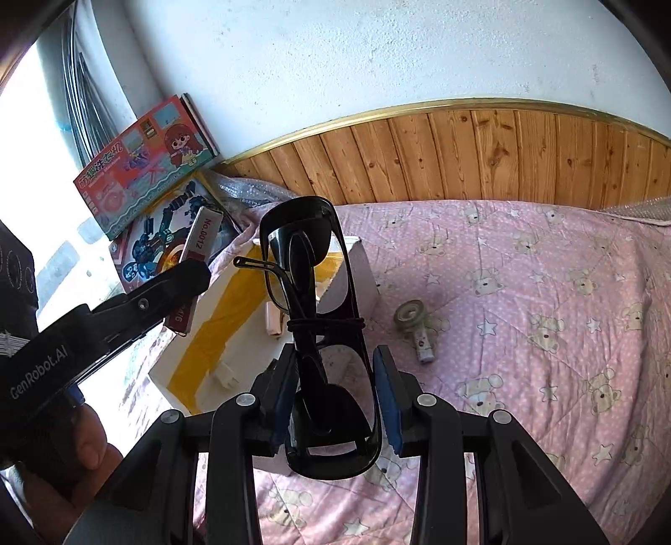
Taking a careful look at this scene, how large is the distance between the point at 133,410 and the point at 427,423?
65.9 centimetres

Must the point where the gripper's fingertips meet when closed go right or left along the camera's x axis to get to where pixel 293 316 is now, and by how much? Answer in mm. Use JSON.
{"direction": "left", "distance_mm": 21}

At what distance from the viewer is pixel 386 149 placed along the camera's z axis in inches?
20.75

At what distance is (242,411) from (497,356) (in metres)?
0.310

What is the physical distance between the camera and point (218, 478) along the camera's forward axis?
0.147 feet

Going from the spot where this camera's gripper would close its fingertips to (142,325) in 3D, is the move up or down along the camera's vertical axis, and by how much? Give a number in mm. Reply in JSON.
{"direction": "up", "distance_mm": 19}

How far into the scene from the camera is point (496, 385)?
0.244m

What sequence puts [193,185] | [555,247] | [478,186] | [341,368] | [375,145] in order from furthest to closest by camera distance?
[193,185] > [375,145] > [478,186] > [555,247] > [341,368]

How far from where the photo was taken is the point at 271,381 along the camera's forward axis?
0.088 m

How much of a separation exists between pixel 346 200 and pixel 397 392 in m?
0.669

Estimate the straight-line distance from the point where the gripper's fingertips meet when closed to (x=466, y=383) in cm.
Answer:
22.2

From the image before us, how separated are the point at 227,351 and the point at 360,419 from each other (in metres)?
0.384

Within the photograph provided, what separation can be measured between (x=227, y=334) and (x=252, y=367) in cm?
7.9

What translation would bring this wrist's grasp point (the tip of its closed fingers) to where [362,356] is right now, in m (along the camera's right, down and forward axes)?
(0.013, 0.001, 0.001)

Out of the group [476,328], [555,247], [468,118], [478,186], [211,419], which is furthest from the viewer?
[478,186]

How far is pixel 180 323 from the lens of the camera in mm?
109

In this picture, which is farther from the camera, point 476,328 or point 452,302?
point 452,302

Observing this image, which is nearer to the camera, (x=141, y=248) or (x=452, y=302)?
(x=452, y=302)

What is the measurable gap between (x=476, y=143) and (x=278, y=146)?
513 millimetres

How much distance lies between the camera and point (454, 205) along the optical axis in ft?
1.677

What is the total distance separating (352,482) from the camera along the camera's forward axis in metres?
0.226

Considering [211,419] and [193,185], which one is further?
[193,185]

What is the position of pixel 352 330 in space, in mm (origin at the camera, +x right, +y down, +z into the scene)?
(9, 23, 127)

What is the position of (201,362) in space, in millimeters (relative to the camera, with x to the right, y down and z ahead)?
(-226, 131, 379)

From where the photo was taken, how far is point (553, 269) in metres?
0.309

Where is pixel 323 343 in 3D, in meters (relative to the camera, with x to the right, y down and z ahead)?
(-0.006, 0.029, 0.123)

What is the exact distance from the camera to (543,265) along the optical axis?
0.324 m
